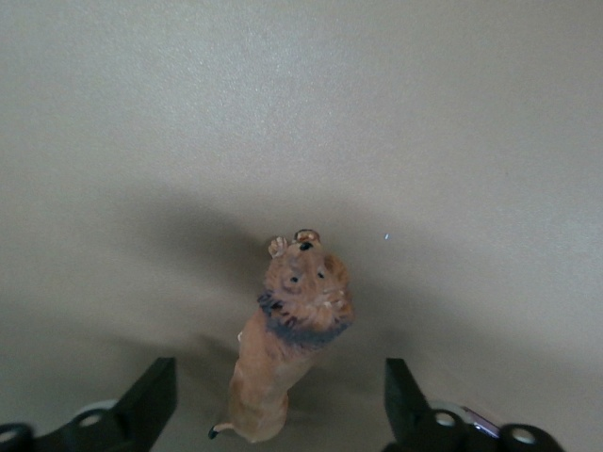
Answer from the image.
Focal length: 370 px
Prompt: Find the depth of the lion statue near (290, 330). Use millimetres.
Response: 123 mm

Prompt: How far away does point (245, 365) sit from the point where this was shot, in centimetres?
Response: 14.6 cm

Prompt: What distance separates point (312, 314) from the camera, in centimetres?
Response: 11.9 cm

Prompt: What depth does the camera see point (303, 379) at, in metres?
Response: 0.197 m

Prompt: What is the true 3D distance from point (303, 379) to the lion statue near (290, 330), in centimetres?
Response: 8.8 cm

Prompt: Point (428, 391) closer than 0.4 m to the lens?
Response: yes

